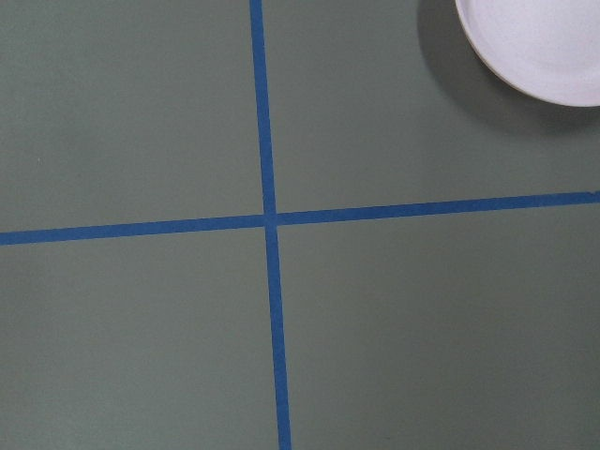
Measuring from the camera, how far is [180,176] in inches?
14.01

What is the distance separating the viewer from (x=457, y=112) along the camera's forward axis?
36.2cm

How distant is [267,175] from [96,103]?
0.152 m

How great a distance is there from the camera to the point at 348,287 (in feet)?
1.177

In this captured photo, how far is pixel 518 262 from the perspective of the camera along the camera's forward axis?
14.29 inches

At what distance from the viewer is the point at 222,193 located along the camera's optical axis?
14.05 inches

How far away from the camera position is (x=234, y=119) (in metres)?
0.358

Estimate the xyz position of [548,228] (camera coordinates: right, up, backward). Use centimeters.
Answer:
(20.8, -0.1, -36.4)

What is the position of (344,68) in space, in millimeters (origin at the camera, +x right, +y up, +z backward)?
(37, 131, -361)

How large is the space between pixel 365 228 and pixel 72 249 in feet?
0.784

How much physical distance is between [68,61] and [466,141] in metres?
0.334

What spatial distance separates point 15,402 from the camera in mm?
350

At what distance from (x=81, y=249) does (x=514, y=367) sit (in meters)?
0.369

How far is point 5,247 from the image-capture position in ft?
1.152

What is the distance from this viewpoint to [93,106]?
35.5 centimetres

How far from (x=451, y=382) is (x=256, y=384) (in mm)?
161

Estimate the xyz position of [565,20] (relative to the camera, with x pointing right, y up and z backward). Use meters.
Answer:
(0.222, 0.173, -0.361)

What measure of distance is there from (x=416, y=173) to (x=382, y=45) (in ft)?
0.363
